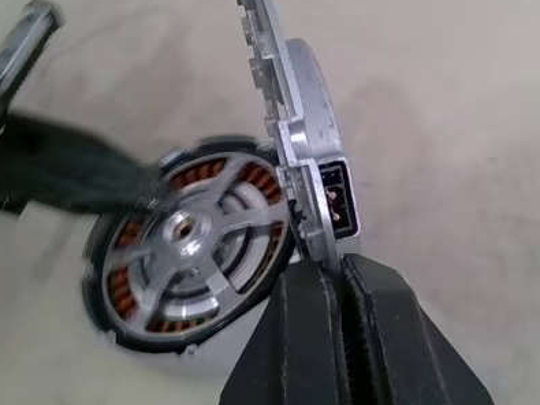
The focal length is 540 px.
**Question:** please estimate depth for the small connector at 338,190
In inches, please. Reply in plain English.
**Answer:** In camera coordinates, the small connector at 338,190 has a depth of 4.0 inches.

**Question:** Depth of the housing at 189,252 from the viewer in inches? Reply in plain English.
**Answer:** The housing at 189,252 is at a depth of 7.2 inches.

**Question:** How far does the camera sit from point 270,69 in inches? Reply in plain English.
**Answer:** Seen from the camera, point 270,69 lies at a depth of 4.4 inches.

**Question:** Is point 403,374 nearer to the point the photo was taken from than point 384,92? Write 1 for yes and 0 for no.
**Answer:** 1

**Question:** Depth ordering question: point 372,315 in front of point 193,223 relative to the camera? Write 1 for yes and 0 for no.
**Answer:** 1

